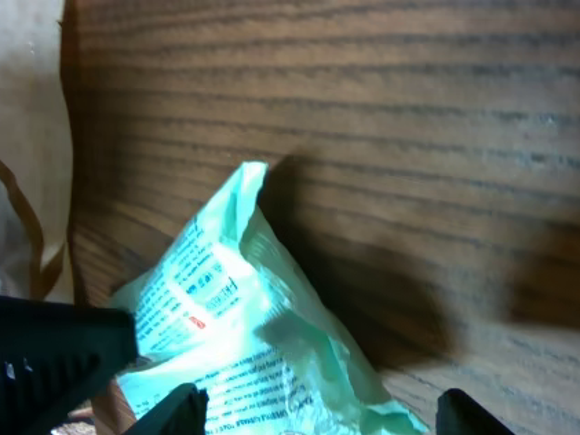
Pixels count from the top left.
sideways offset the green packet vs gripper
In inches, please.
left: 0.9 inches
Depth reading at the green packet in inches?
roughly 4.6 inches
